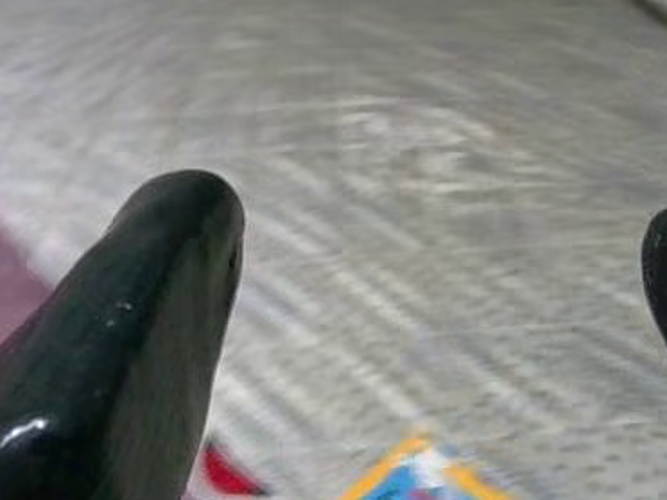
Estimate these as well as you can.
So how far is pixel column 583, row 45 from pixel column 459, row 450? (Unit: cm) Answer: 68.8 cm.
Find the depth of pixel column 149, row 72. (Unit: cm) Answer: 94.5 cm.
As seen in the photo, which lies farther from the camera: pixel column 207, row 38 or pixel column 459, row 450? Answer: Pixel column 207, row 38.
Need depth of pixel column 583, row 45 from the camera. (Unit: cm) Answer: 98.5 cm.
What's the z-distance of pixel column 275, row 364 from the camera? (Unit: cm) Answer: 58.0 cm.
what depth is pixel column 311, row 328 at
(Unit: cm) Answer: 60.5 cm.
